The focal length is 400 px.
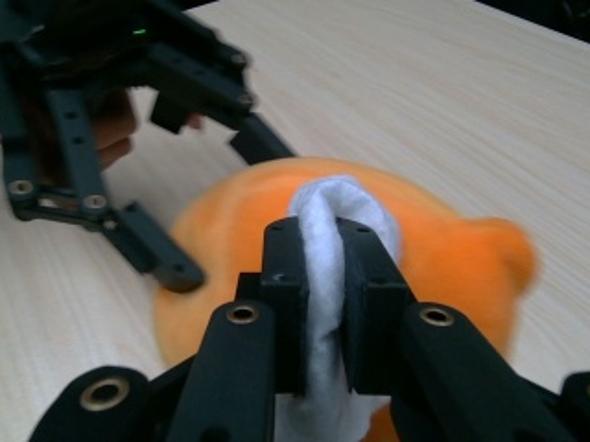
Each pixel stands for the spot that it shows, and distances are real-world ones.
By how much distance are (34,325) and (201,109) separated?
0.154m

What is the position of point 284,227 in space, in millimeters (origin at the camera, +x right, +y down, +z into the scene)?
(-3, 2, 97)

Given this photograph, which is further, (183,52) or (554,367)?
(554,367)

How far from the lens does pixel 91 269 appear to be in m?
0.239

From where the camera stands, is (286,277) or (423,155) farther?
(423,155)

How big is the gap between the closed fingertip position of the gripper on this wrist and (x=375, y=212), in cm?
2.1

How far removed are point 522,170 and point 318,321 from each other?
11.16 inches

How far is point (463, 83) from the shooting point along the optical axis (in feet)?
1.261

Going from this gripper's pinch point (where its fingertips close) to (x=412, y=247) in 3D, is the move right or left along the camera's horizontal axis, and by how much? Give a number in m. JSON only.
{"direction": "right", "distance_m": 0.032}

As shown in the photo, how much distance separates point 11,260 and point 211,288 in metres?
0.192

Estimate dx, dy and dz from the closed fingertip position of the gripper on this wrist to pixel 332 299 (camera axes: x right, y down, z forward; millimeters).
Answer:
(4, 10, -28)

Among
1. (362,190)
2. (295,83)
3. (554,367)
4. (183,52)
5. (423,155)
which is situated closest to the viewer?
(362,190)

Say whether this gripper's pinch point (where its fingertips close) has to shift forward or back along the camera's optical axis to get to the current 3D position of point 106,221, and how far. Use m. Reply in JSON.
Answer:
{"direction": "forward", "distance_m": 0.026}

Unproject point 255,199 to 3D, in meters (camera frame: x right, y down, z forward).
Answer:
(-0.014, -0.007, 0.140)

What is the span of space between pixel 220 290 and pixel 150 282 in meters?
0.130

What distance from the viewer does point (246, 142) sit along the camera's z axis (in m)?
0.186

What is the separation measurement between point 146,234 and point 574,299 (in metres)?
0.236

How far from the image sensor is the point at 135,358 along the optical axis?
205 millimetres

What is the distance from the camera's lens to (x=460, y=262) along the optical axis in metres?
0.117

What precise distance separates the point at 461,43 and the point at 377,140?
0.204 metres

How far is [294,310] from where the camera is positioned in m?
0.074

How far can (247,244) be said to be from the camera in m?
0.125

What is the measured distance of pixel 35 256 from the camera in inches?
9.61

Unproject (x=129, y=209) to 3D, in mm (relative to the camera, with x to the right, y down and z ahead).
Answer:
(-59, -4, 141)

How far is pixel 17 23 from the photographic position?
0.139 meters

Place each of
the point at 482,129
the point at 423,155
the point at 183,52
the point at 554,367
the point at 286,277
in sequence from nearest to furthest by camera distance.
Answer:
1. the point at 286,277
2. the point at 183,52
3. the point at 554,367
4. the point at 423,155
5. the point at 482,129
